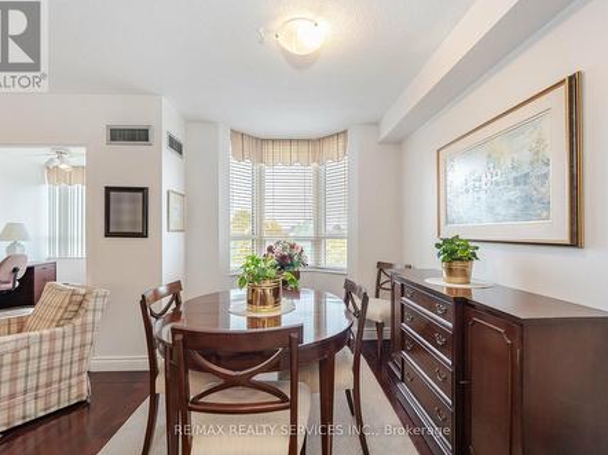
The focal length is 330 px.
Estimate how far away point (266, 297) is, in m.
2.020
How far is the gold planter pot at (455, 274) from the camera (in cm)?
206.6
